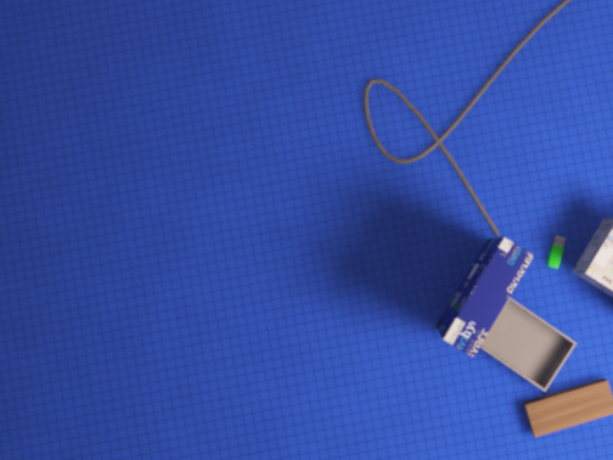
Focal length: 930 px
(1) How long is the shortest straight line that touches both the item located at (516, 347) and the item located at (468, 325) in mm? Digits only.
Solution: 15
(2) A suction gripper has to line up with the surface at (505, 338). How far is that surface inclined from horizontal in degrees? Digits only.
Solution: 0
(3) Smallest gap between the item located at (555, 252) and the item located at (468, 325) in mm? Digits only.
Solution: 41
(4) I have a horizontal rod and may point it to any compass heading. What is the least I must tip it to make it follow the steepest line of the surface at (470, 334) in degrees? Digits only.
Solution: 0
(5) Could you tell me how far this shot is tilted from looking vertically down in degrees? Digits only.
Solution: 6
